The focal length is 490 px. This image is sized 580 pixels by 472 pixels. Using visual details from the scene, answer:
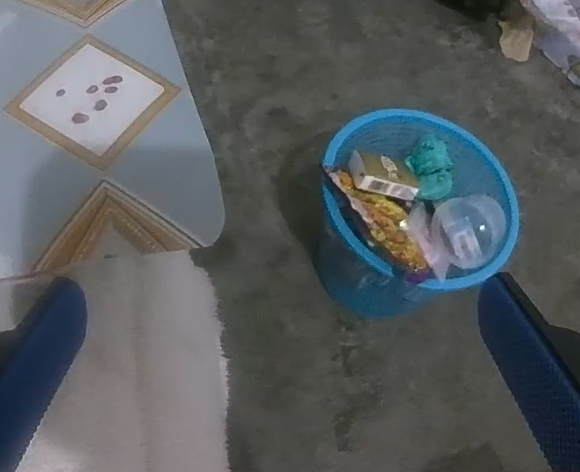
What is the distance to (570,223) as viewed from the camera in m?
0.844

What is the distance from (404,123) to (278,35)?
1.556ft

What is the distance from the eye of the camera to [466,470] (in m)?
0.599

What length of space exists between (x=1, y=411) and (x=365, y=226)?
1.500 feet

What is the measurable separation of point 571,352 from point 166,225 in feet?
0.523

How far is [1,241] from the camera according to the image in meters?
0.174

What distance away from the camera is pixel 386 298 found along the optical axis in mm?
604

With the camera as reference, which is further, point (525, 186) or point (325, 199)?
point (525, 186)

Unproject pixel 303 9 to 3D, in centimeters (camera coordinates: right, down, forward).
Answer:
(3.3, -51.3, 102.8)

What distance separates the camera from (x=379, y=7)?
3.541 feet

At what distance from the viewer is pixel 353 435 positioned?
0.608 meters

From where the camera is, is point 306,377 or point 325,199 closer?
point 325,199

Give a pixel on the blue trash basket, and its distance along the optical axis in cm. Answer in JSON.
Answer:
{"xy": [500, 174], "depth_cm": 58.4}

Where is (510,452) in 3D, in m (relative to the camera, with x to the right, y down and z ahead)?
(0.318, 0.331, 0.618)

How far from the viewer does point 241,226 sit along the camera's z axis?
2.413 ft

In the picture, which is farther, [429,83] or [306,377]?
[429,83]

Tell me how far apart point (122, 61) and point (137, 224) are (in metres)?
0.100

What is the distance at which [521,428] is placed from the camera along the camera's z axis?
636 millimetres
